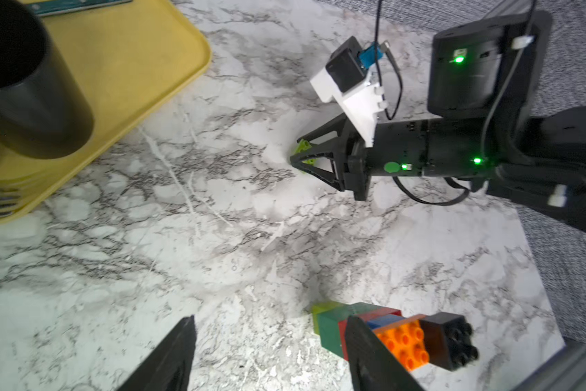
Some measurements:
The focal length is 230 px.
Would moving the gripper right in the camera's view bring it closer to the black brick @ (448,338)?
a) yes
b) no
a) yes
Of the black cup @ (19,86) or the black brick @ (448,338), which would a right-moving sweep hit last?
a) the black brick
b) the black cup
a) the black brick
From the camera's view, does the black cup @ (19,86) add to the count of things on the gripper's left side?
a) yes
b) no
a) yes
Counting everything to the gripper's left as seen by the camera, is the green block @ (331,326) one of the things counted?
a) yes
b) no
b) no
If this were one lens of a stereo pair, which would show the larger disparity between left and right images: the teal-handled utensil @ (80,2) or the black brick @ (448,338)?
a) the black brick
b) the teal-handled utensil
a) the black brick
To get the yellow tray @ (130,58) more centred, should the arm rotate the camera a bit right?
a) yes
b) no
b) no
